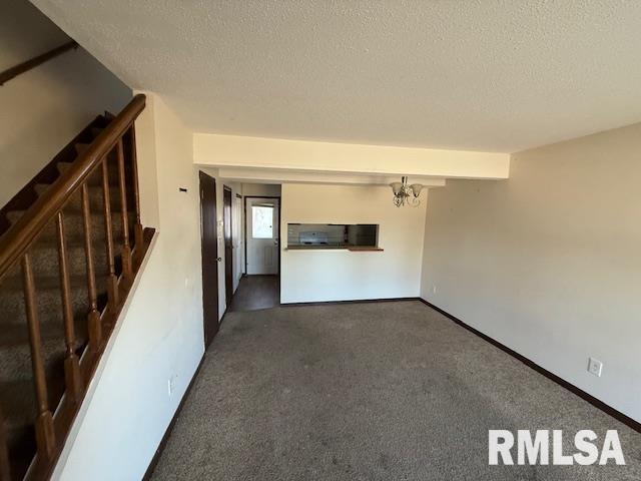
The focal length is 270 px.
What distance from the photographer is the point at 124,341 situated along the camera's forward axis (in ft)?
4.36

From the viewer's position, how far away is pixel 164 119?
1731 millimetres

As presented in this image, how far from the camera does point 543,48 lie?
1.06 meters

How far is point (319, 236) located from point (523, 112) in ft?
13.3

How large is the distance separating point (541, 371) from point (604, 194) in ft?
5.59

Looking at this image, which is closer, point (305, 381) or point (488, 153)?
point (305, 381)

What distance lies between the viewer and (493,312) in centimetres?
325

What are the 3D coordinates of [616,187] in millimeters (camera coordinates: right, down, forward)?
(2253, -400, 2080)

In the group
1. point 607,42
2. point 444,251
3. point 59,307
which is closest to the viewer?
point 607,42

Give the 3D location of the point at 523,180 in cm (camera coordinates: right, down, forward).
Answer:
(211, -62, 285)

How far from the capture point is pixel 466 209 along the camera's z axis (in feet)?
12.1

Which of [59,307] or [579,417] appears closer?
[59,307]

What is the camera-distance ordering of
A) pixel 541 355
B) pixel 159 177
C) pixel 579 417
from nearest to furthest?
pixel 159 177 < pixel 579 417 < pixel 541 355

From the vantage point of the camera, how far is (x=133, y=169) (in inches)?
60.8

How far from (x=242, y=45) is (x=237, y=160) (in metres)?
1.40

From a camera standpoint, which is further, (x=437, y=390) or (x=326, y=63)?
(x=437, y=390)

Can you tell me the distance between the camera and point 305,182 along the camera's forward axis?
13.5ft

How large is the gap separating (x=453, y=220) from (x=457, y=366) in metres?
2.03

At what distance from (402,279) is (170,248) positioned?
3.85 metres

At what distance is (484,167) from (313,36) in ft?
8.68

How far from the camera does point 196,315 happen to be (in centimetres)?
255

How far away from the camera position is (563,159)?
2455 millimetres

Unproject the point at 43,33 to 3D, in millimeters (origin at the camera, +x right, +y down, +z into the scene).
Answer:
(-1982, -1480, 1955)
